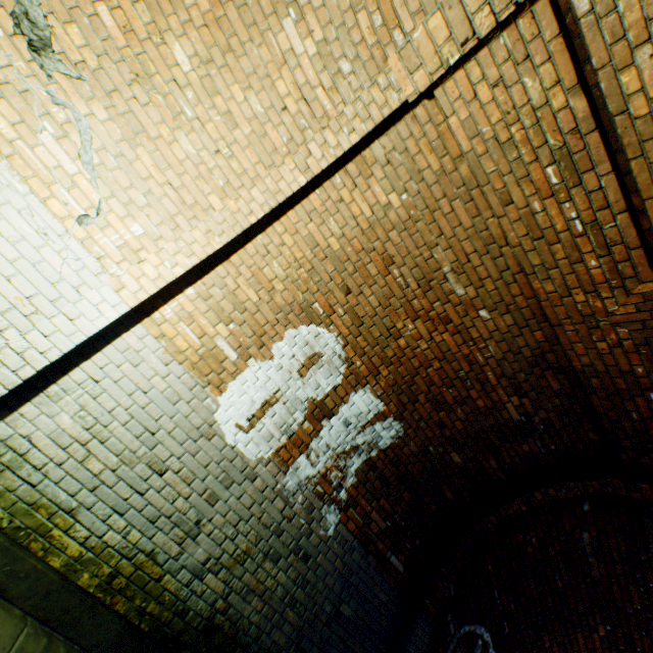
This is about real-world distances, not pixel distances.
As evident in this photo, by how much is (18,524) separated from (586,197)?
4726mm

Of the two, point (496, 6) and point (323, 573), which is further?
point (323, 573)

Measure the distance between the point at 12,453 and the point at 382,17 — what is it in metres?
4.26

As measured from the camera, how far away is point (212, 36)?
2.78 metres

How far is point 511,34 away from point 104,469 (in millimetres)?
4279

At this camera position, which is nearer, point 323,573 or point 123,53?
point 123,53

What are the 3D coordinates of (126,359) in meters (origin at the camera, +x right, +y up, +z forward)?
(-1.71, -0.28, 2.78)

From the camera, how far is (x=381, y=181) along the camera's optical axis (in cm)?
319

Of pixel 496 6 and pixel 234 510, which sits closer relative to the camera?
pixel 496 6

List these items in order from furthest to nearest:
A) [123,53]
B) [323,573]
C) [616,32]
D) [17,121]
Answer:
[323,573]
[123,53]
[17,121]
[616,32]

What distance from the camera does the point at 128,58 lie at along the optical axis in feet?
8.91

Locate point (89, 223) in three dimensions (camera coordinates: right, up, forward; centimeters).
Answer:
(-197, 85, 271)

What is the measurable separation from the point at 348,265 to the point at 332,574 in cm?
340

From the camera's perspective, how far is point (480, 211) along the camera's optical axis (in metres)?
3.04

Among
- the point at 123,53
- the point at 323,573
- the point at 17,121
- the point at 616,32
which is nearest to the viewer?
the point at 616,32

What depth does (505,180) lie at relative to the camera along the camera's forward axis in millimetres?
2670

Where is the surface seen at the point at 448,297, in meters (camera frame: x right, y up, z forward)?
(1.34, 0.32, 3.58)

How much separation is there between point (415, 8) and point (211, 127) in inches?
74.3

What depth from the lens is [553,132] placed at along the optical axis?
7.55 ft

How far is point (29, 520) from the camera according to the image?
233cm

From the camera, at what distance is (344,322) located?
146 inches

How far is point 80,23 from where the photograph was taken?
2529mm

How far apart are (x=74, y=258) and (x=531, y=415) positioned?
16.6 feet
